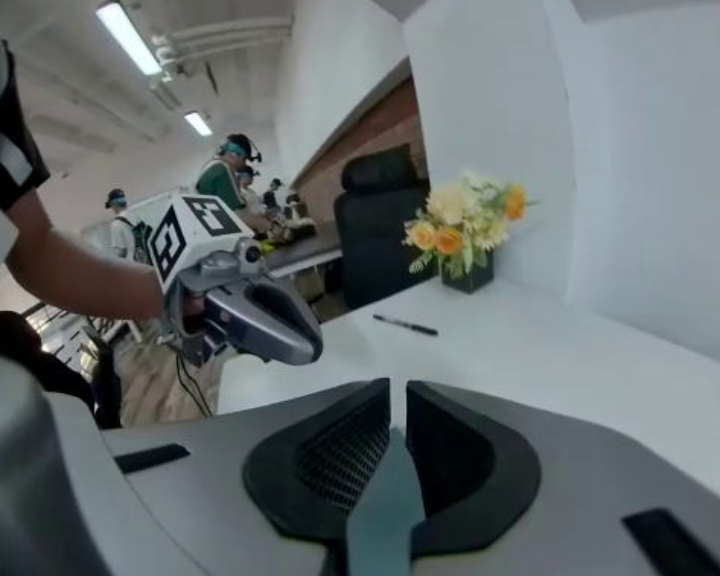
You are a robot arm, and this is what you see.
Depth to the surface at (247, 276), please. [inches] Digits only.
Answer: 8.9
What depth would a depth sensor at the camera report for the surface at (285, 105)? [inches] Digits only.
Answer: 97.2
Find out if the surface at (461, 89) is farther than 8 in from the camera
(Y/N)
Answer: Y
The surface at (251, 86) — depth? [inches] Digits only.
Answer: 105.7
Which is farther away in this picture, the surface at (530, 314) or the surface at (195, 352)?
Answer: surface at (530, 314)
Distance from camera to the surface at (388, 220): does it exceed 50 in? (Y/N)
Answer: N
